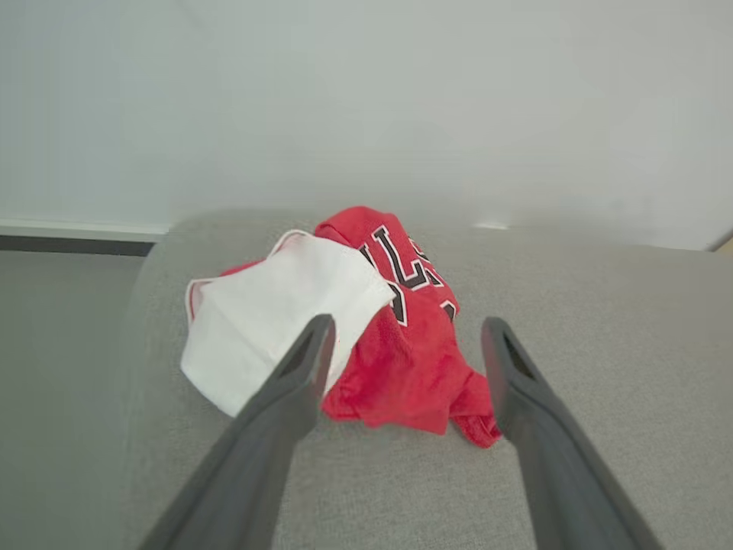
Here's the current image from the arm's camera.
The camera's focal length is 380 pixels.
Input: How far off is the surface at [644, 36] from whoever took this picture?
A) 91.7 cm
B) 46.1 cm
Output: B) 46.1 cm
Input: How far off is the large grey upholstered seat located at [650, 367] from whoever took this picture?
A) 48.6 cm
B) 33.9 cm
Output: B) 33.9 cm
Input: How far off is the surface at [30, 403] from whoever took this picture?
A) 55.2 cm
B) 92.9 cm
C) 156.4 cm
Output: A) 55.2 cm
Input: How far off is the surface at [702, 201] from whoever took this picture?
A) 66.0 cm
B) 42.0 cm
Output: A) 66.0 cm
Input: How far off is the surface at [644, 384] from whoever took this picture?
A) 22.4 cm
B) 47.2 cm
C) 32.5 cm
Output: C) 32.5 cm
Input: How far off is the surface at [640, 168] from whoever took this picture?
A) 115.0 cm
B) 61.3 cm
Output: B) 61.3 cm
